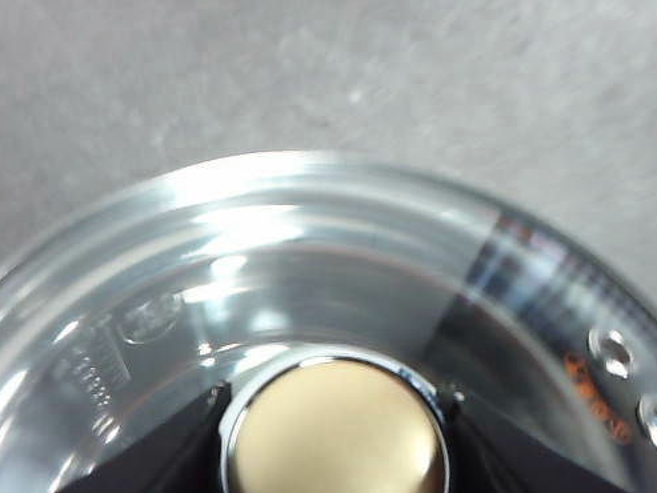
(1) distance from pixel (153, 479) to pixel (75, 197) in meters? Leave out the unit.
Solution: 0.349
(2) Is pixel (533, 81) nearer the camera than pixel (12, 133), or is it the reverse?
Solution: pixel (12, 133)
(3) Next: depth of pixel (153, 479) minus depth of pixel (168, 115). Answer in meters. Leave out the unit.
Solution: -0.365
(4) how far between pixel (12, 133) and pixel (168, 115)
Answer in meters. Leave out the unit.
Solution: 0.106
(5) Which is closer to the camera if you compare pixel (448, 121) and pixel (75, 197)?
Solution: pixel (75, 197)
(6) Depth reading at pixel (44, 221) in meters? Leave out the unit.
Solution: 0.388
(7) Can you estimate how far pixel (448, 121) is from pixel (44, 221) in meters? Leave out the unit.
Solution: 0.295
